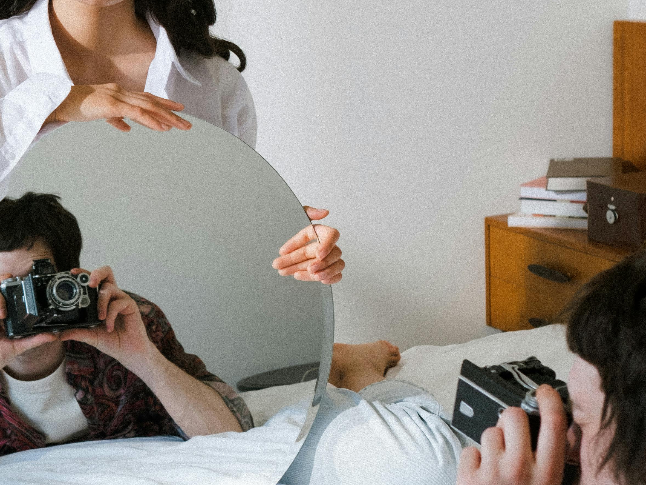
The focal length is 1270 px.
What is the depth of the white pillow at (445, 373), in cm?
230.3
